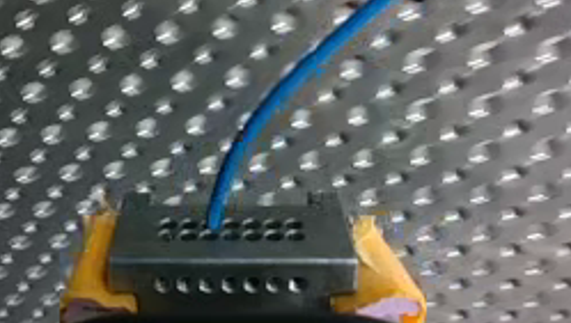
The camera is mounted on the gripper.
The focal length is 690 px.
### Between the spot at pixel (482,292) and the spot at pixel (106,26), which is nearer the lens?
spot at pixel (106,26)

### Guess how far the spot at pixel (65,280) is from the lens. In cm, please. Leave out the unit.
32

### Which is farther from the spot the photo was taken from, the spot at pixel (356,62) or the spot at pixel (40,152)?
spot at pixel (40,152)

